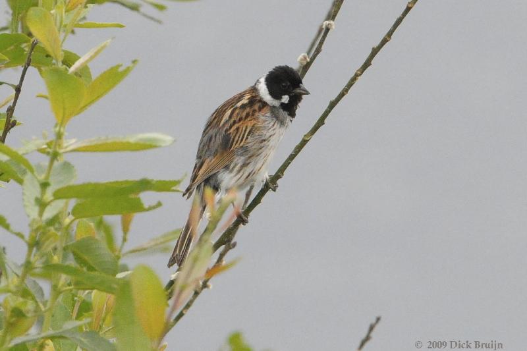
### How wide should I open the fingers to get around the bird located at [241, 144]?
5.2cm

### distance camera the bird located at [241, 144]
69.0cm

